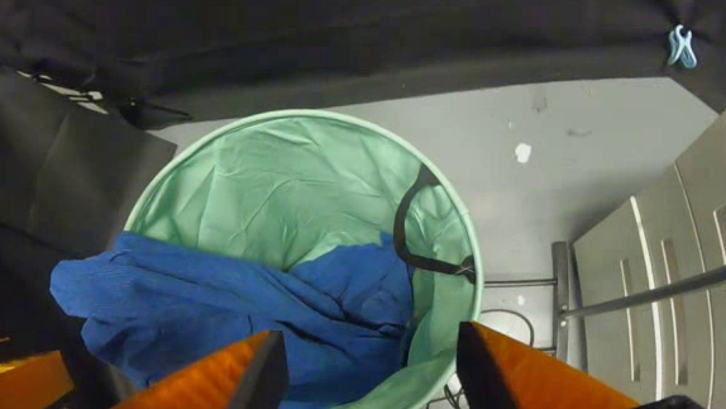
the surface at 316,302 camera distance - 556 mm
the surface at 614,367 depth from viewpoint - 490 mm
estimated depth of the surface at 567,403 - 86 mm
estimated 3D distance, the surface at 106,44 to the surface at 84,222 - 520 mm
the surface at 84,222 depth from viewpoint - 886 mm
the surface at 106,44 z distance from camera - 681 mm
